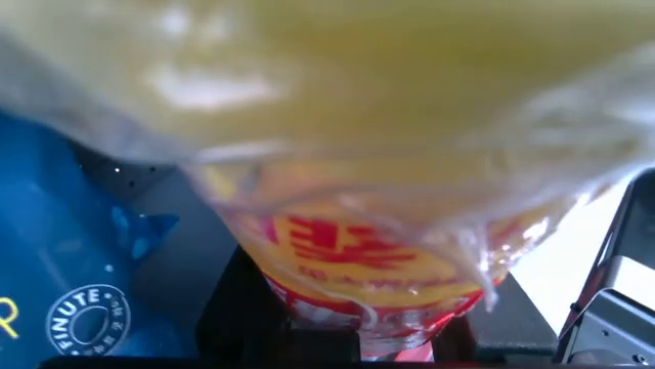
Prompt: Find out if the point at (195, 304) is farther than 10 centimetres from the camera
Write 1 for yes and 0 for no.
Response: 1

Prompt: Quick check: how far is the point at (613, 253) from the point at (3, 272)? Round it.
Response: About 52 centimetres

Prompt: Tell me how far it is between the point at (171, 205) and the point at (137, 252). Round it.
Response: About 7 centimetres

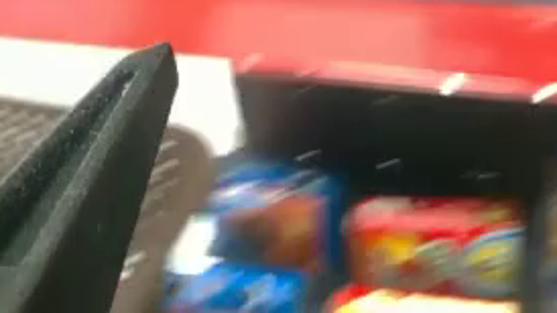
Prompt: Find out if the point at (354, 57) is farther than 60 centimetres from the camera
Write 1 for yes and 0 for no.
Response: 0

Prompt: Quick check: how far is the point at (478, 27) from the point at (242, 206)? Round it.
Response: About 39 centimetres

Prompt: Tell me how far it is between the point at (454, 33) and the point at (263, 242). Round it.
Response: About 40 centimetres

